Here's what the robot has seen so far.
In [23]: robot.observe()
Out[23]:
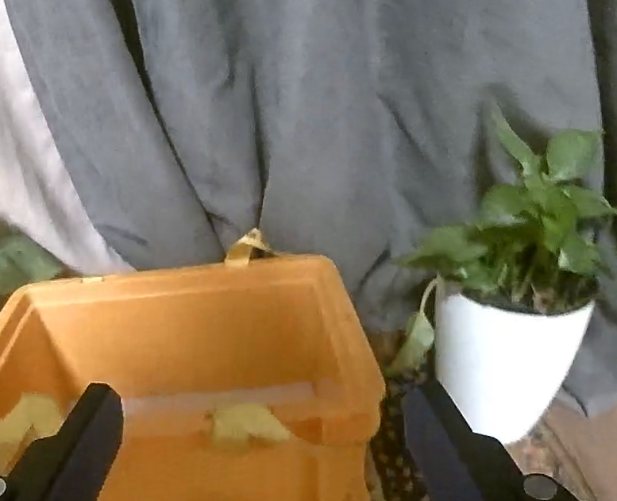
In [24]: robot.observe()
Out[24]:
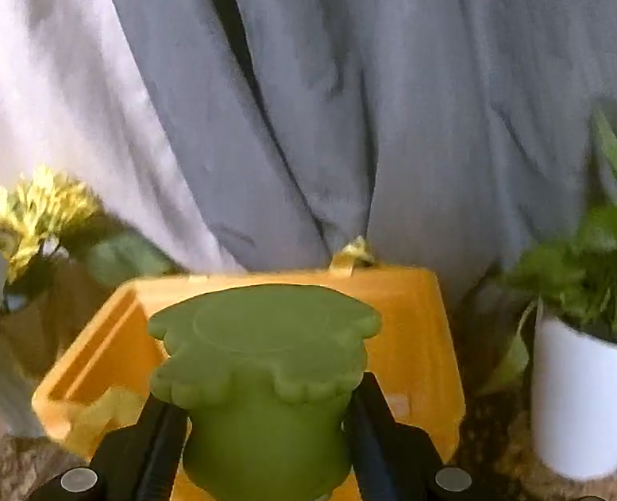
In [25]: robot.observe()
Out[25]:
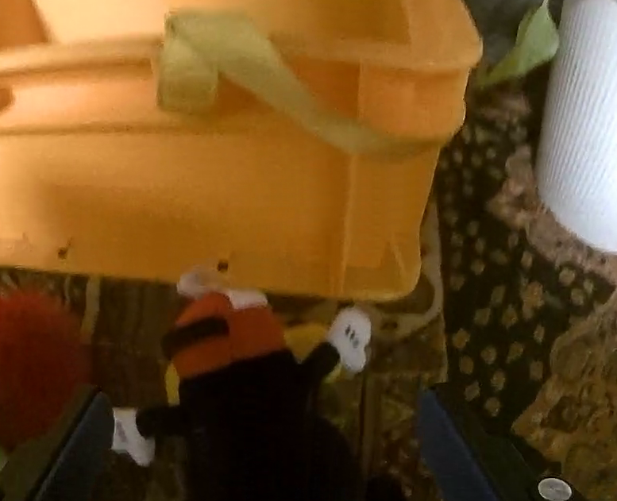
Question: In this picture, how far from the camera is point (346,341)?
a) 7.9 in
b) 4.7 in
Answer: a

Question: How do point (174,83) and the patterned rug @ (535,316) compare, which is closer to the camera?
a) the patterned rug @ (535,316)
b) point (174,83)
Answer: b

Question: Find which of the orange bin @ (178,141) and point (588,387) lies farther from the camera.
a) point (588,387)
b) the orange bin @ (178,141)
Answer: a

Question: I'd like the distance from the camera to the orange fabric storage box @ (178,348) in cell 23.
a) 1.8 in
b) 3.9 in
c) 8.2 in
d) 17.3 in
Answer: d

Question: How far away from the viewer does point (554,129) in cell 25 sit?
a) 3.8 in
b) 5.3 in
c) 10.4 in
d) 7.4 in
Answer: c

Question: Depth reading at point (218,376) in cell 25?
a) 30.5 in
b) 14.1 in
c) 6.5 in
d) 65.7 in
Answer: c

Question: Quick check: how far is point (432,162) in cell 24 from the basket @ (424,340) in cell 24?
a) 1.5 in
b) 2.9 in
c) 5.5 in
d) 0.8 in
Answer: c

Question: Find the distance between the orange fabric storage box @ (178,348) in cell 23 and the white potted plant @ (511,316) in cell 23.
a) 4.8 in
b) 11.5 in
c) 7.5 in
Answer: b

